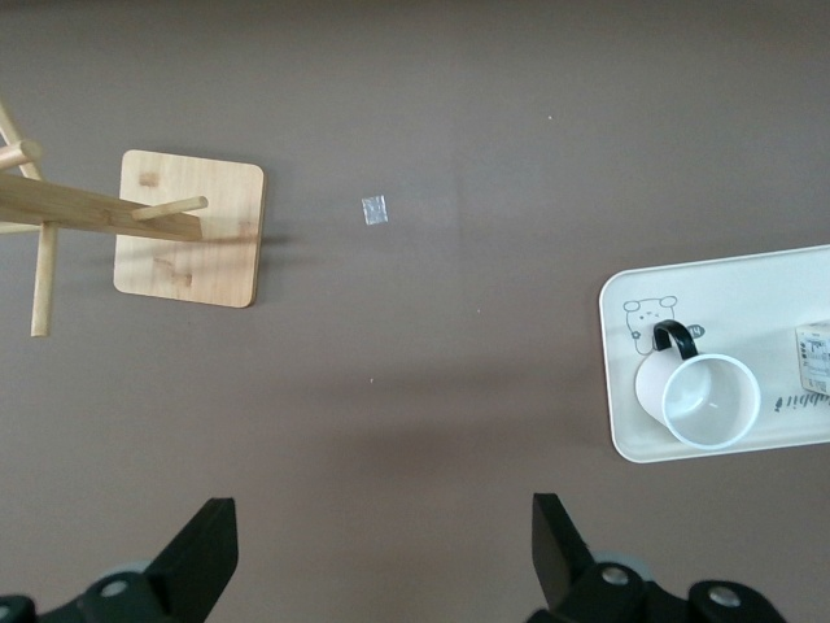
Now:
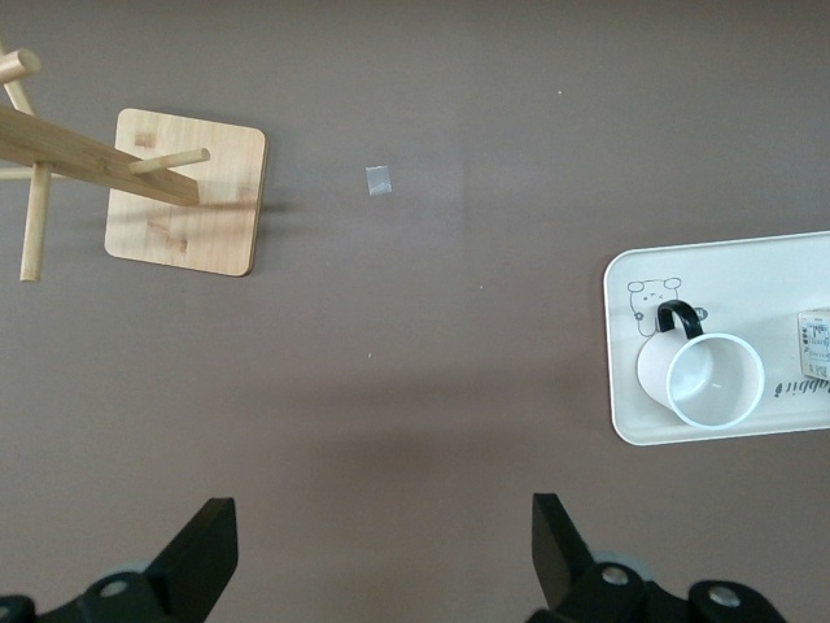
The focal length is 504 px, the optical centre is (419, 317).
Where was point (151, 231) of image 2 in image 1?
[157, 267]
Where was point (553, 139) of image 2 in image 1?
[545, 164]
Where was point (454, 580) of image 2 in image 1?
[461, 598]
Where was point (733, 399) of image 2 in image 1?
[731, 416]
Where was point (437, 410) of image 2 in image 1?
[439, 432]
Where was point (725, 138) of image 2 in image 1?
[717, 156]
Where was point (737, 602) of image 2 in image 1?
on the gripper
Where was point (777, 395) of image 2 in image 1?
[777, 409]
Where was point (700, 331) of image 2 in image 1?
[695, 352]
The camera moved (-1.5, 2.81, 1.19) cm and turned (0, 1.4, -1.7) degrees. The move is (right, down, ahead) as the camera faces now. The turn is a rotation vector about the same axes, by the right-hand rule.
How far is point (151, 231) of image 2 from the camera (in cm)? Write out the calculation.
In image 1: (157, 267)
Lens distortion: small
Without the rotation = (157, 267) rotated by (0, -1.4, 1.7) degrees = (143, 258)
Parallax in y = 258 − 231 = 27 px
Pixels from centre = 258 − 317 = -59 px
Depth = (focal length × move down − pixels from centre × move ahead) ÷ parallax = (504 × 2.81 − (-59) × 1.19) ÷ 27 = (1416.24 − (-70.21)) ÷ 27 = 1486.45 ÷ 27 = 55.1 cm
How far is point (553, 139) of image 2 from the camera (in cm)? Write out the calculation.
In image 1: (545, 164)
Lens distortion: small
Without the rotation = (545, 164) rotated by (0, -1.4, 1.7) degrees = (536, 169)
Parallax in y = 169 − 139 = 30 px
Pixels from centre = 169 − 317 = -148 px
Depth = (focal length × move down − pixels from centre × move ahead) ÷ parallax = (504 × 2.81 − (-148) × 1.19) ÷ 30 = (1416.24 − (-176.12)) ÷ 30 = 1592.36 ÷ 30 = 53.1 cm
